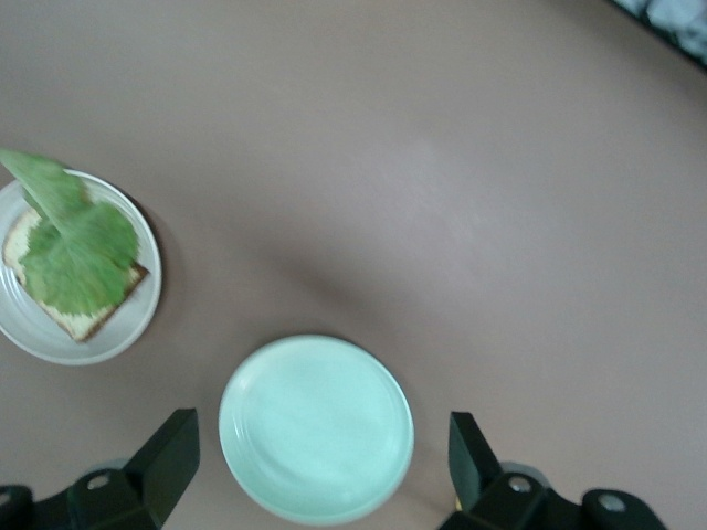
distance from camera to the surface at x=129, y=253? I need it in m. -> 0.443 m
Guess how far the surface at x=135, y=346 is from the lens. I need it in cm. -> 46.6 cm
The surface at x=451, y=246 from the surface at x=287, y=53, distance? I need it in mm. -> 254 mm
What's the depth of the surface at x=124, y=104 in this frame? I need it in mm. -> 439 mm
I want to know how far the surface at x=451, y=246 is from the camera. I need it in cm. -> 43.4 cm
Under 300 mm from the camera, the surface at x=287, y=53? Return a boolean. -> False
